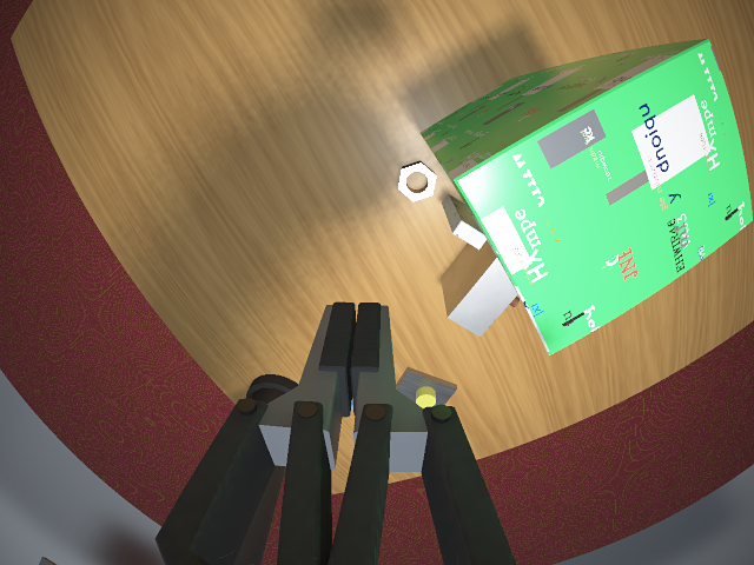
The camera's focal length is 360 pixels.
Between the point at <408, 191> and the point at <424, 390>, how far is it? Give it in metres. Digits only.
0.24
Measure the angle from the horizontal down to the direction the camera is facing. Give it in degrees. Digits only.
63
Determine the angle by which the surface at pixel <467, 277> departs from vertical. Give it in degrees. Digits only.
0
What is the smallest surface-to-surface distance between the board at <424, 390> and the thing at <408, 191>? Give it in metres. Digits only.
0.21
